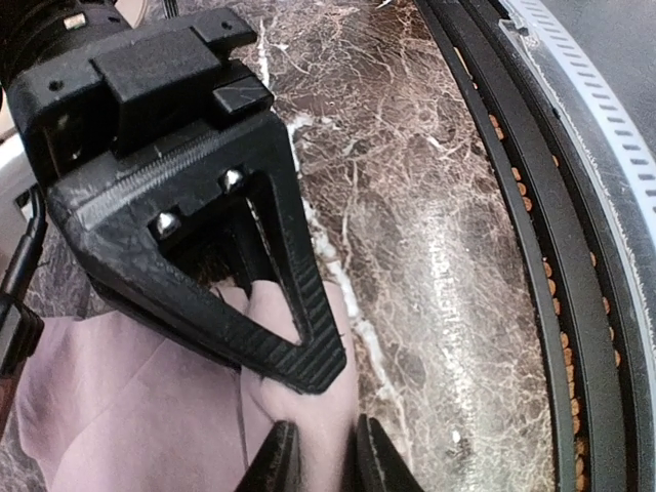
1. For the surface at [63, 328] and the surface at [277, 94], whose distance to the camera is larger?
The surface at [277, 94].
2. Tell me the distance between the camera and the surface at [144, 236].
2.6 in.
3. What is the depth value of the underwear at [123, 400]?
4.7 in.
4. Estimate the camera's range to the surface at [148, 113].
2.6 in.
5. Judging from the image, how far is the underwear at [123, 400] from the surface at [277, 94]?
6.8 in.
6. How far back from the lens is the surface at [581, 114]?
6.4 in.
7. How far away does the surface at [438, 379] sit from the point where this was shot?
4.7 in.
